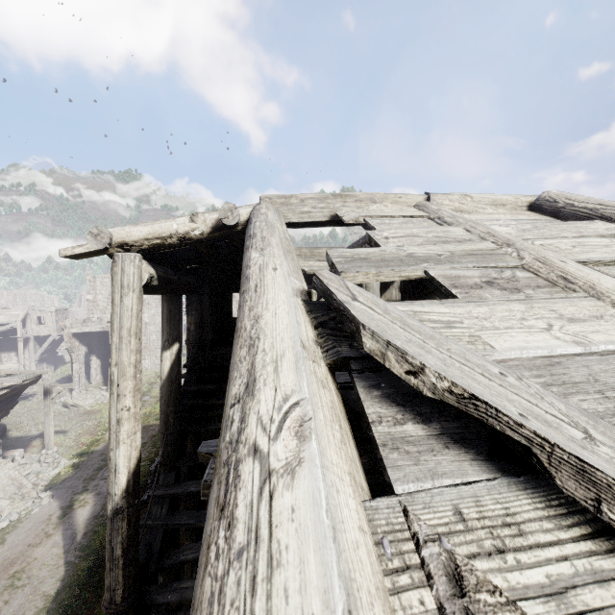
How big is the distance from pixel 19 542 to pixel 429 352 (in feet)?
59.4

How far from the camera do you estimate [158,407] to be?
78.4 feet

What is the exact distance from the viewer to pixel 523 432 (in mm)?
986

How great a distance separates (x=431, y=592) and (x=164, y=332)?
6.86 metres

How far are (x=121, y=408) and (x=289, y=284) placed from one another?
3.82 metres

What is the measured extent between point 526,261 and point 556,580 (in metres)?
2.74

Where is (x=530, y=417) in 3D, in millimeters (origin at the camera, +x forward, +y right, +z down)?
(1040, 756, 372)

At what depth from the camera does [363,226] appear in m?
4.45

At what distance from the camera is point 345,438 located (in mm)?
1167

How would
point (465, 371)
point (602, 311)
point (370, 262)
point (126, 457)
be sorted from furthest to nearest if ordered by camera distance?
point (126, 457)
point (370, 262)
point (602, 311)
point (465, 371)

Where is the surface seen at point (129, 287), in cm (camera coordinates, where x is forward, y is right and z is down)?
(451, -262, -29)

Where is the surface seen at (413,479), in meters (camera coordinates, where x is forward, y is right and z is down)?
(1.02, 0.35, 0.57)

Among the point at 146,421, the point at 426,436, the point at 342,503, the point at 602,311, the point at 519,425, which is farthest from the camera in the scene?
the point at 146,421

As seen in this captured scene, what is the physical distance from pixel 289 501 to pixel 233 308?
35.0 m

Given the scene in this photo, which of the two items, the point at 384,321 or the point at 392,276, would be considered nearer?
the point at 384,321

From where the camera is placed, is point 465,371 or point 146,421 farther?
point 146,421

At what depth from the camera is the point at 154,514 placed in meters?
6.05

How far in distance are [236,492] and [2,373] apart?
19634 mm

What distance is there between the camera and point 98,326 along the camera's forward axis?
29.4 meters

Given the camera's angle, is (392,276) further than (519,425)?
Yes

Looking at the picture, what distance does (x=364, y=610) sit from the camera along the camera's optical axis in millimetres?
670

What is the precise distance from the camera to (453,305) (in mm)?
2133

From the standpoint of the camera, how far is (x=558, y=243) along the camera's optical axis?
330 centimetres
